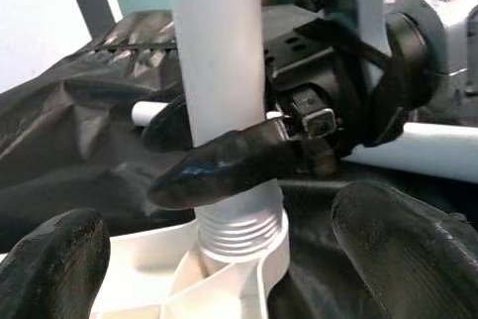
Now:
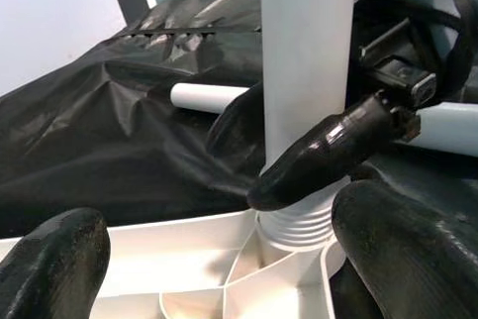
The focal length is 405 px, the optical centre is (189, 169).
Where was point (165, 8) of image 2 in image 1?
[130, 23]
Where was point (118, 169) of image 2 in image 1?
[73, 192]
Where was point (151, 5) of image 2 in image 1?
[117, 20]
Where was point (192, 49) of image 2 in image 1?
[155, 64]
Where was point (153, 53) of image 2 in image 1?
[116, 69]
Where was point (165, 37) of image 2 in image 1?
[129, 52]
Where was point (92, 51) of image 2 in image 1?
[54, 67]
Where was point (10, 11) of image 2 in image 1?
out of view
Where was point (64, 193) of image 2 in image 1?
[16, 218]
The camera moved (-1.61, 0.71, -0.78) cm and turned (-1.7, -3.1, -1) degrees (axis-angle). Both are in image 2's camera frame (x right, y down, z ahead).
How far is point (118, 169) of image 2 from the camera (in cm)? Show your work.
Same point in image 1: (73, 192)
Lens distortion: small
Corrected for the turn = (73, 192) rotated by (1.7, 3.1, 1) degrees = (96, 178)
Shift in x = 96 - 118 = -22 px
Pixels from centre = 96 - 189 = -93 px
Depth = (focal length * move right - pixels from centre * move ahead) / shift = (405 * (-1.61) - (-93) * (-0.78)) / (-22) = (-652.05 - 72.54) / (-22) = -724.59 / (-22) = 32.9 cm
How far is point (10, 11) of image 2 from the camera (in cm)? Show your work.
Same point in image 1: out of view, so can't triangulate
Depth: about 53.5 cm
